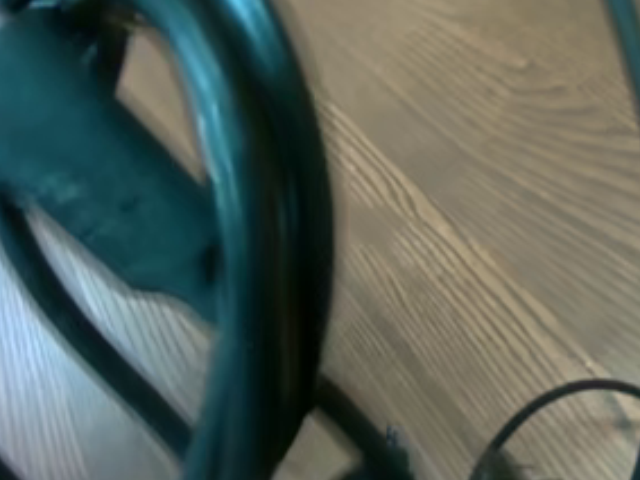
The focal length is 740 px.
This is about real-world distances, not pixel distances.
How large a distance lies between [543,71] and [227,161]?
1.554 ft

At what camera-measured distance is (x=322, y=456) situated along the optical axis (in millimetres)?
430

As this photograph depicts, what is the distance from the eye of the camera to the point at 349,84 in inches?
23.16

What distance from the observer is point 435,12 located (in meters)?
0.585

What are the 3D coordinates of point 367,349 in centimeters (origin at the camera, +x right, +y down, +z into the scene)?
(3.0, 6.7, 45.2)

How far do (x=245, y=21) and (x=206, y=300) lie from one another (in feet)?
0.085

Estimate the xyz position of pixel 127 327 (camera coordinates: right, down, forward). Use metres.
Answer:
(-0.135, 0.062, 0.566)

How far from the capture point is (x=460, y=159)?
1.618ft

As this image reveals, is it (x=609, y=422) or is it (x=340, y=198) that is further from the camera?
(x=340, y=198)

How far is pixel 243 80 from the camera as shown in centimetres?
6.7

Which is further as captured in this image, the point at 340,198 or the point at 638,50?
the point at 340,198

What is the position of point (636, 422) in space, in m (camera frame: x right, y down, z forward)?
(0.158, 0.092, 0.350)

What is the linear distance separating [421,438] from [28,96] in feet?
1.205

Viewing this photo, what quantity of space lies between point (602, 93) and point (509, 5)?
0.127 meters

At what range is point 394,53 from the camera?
58.3 cm

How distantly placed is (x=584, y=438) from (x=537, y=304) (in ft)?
0.269

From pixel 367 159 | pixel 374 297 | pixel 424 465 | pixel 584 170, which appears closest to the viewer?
pixel 424 465

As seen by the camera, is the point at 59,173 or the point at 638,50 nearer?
the point at 59,173

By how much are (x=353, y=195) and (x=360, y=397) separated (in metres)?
0.151

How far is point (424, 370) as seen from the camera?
42.6 centimetres

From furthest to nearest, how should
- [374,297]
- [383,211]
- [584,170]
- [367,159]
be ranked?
[367,159] > [383,211] > [374,297] > [584,170]

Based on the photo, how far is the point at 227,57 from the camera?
67mm

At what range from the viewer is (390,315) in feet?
1.495
